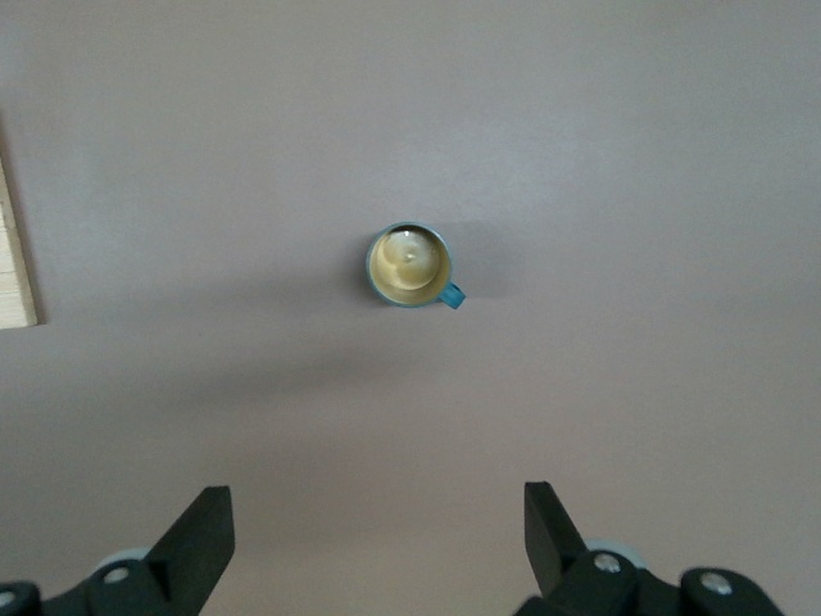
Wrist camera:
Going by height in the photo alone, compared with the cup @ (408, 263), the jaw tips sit lower.
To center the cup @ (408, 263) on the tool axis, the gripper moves 0.9 cm to the right and 6.5 cm up.
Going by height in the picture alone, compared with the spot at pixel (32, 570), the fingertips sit higher.
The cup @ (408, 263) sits 41.8 cm from the gripper's fingertips.
